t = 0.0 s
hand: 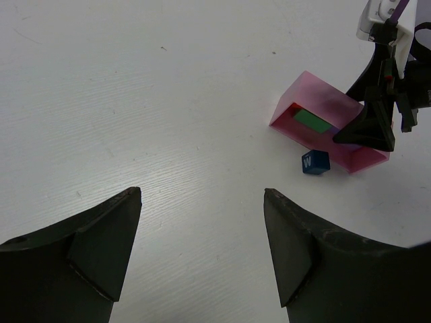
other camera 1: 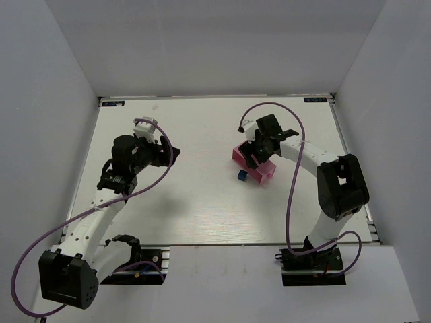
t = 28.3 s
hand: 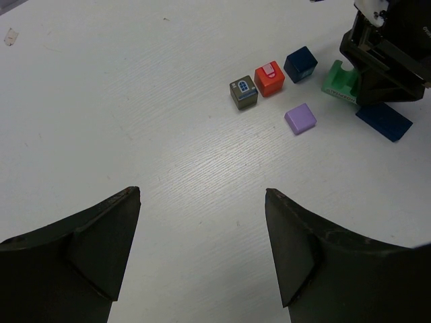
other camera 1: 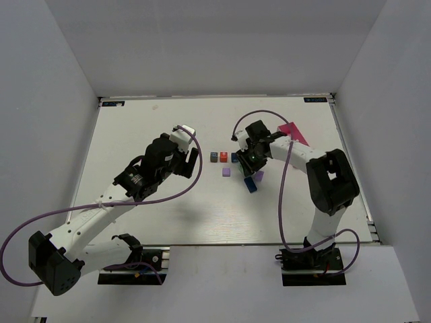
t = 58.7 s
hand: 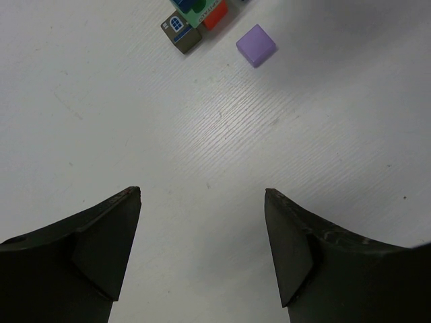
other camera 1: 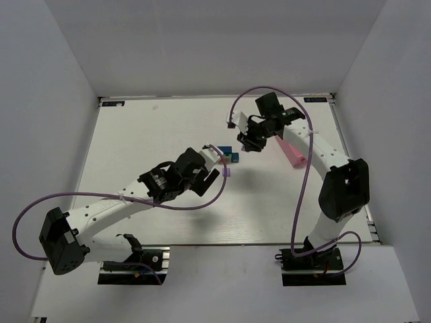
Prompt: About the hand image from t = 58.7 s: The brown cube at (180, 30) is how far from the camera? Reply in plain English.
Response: Around 27.7 centimetres.

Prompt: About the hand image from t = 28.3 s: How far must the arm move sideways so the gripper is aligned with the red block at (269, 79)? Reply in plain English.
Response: About 8.1 centimetres right.

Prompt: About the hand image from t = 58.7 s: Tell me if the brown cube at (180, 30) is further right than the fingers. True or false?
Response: False

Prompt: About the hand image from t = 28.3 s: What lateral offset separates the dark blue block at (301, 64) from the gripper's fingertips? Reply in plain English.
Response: Probably 12.2 centimetres right.

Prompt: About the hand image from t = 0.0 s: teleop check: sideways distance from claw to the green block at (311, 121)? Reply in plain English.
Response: Roughly 15.3 centimetres right for the green block at (311, 121).

